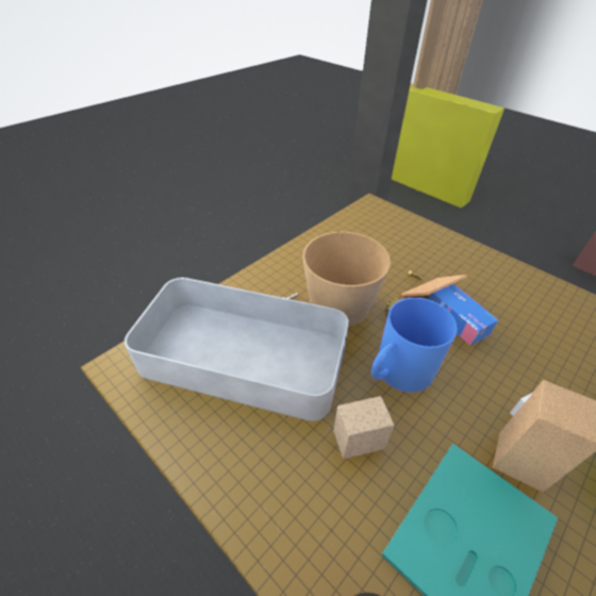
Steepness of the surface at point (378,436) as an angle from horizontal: 90°
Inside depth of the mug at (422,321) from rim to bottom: 4.3 inches
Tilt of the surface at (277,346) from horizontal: 0°
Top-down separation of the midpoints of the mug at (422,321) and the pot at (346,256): 6.7 inches
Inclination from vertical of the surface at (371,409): 90°
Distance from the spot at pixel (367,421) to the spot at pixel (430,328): 8.0 inches
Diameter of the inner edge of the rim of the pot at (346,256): 5.5 inches
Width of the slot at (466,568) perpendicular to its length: 0.4 inches
